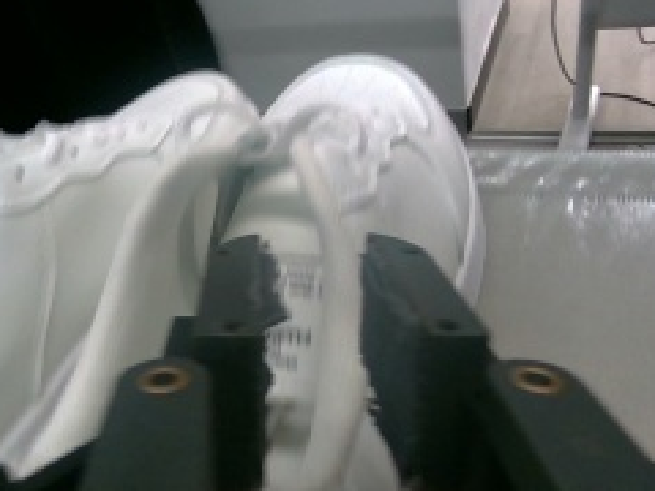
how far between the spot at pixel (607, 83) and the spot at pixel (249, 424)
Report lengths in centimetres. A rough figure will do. 194 centimetres
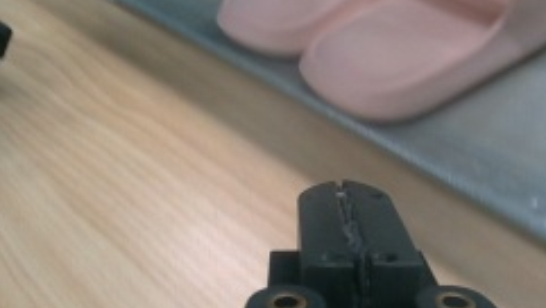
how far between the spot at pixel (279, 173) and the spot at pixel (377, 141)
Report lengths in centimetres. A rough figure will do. 6 centimetres
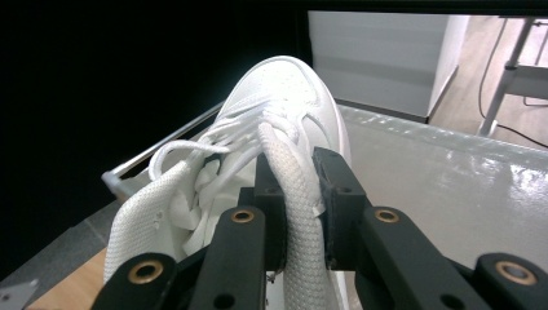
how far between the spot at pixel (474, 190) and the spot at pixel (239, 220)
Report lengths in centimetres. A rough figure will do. 26 centimetres
